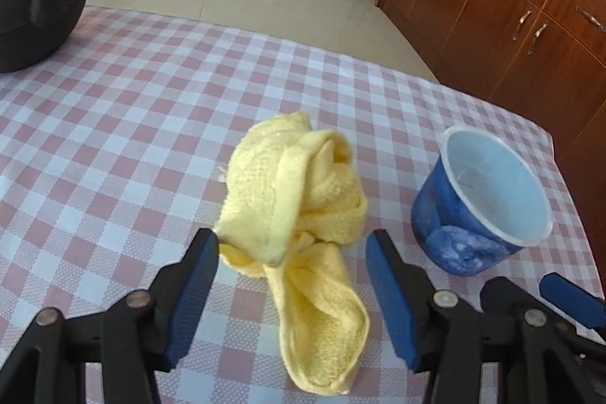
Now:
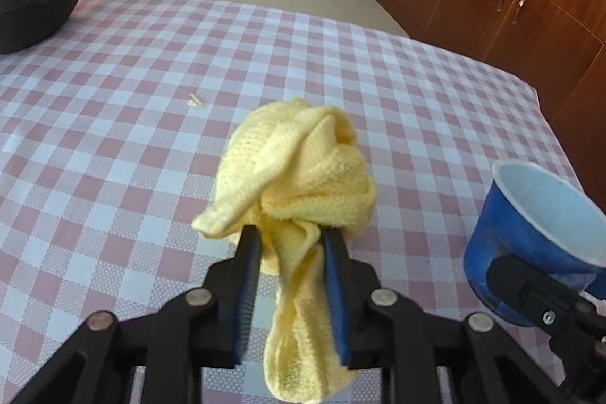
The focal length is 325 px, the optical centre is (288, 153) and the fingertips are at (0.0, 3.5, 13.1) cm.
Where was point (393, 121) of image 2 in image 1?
[403, 155]
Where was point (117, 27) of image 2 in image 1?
[118, 54]
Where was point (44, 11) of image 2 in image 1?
[40, 33]
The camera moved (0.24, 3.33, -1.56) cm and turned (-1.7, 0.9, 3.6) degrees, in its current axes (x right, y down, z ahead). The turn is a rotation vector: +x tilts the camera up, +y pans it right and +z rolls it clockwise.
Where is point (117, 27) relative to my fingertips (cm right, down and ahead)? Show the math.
Same point in image 1: (118, 54)
Lens distortion: too large to triangulate
Depth by eye ≈ 25.7 cm
Right of the camera ≈ -16.0 cm
Down from the camera ≈ -11.7 cm
From the fingertips = (right, down, depth) - fingertips = (-16.0, -11.7, 25.7) - (0.0, 3.5, 13.1) = (-16.0, -15.2, 12.6) cm
Between the fingers? no
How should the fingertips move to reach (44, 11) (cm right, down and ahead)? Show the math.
Same point in image 1: (40, 33)
Lens distortion: too large to triangulate
Depth by eye ≈ 19.9 cm
Right of the camera ≈ -20.7 cm
Down from the camera ≈ -12.1 cm
From the fingertips = (right, down, depth) - fingertips = (-20.7, -12.1, 19.9) - (0.0, 3.5, 13.1) = (-20.7, -15.6, 6.8) cm
Between the fingers? no
